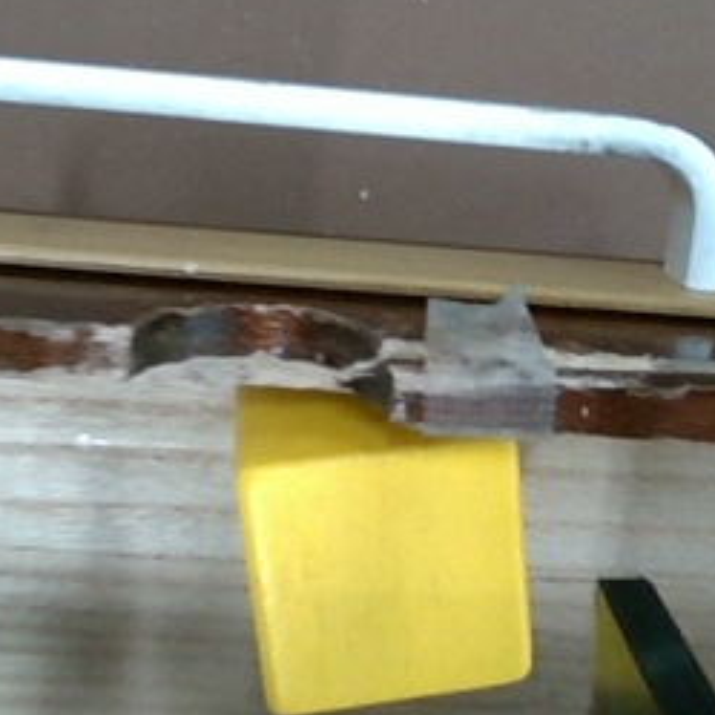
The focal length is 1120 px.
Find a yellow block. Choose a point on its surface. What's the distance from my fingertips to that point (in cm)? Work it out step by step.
Where the fingertips would meet: pixel (269, 601), depth ≈ 16.4 cm
Yellow block: pixel (383, 529), depth ≈ 18.9 cm
Ahead = object depth - fingertip depth = 18.9 - 16.4 = 2.5 cm
Right of the fingertips ≈ 1.8 cm
Down from the fingertips ≈ -0.3 cm
Total distance = √(ahead² + right² + down²) = √(2.5² + 1.8² + (-0.3)²) = 3.1 cm
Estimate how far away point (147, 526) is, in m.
0.240
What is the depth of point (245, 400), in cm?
20.4
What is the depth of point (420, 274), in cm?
19.5
